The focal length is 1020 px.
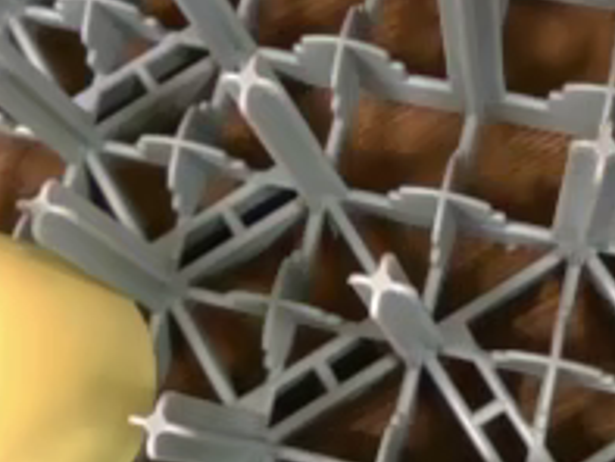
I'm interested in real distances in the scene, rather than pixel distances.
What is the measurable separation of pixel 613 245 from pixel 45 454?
153 millimetres

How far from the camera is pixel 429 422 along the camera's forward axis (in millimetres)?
277

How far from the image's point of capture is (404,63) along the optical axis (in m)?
0.307

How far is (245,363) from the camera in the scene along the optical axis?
0.290m

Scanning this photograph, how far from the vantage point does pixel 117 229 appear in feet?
0.826

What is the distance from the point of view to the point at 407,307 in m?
0.215

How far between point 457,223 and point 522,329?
0.114 ft

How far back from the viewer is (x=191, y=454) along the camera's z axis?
0.224m

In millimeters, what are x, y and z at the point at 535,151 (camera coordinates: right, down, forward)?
(68, -23, 293)

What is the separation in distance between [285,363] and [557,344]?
0.247ft

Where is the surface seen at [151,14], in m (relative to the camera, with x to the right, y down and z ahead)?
(-0.046, -0.066, 0.322)

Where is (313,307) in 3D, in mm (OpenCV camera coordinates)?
(3, 21, 271)

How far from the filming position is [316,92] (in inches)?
12.14

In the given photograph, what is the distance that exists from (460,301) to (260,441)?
0.068 m

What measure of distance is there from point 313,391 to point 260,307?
0.028 m

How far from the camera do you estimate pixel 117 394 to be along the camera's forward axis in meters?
0.250

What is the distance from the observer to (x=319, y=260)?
29.3cm
